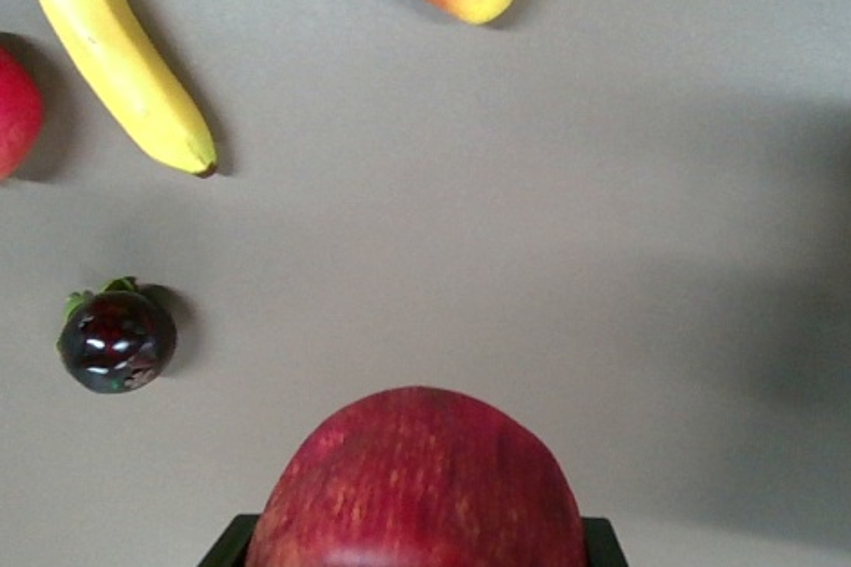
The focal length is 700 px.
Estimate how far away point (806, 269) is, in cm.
38.4
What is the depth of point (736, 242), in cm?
38.2
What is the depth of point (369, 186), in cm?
38.8
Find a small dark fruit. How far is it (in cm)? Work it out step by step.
Location: (120, 336)
Edges: (101, 293), (134, 388)
Size in the image = √((134 − 101)² + (388 − 293)²) = 101 px
True size ≈ 5.7 cm
Distance from the camera = focal length × true size / size in the image = 700 × 5.7 / 101 = 39.5 cm
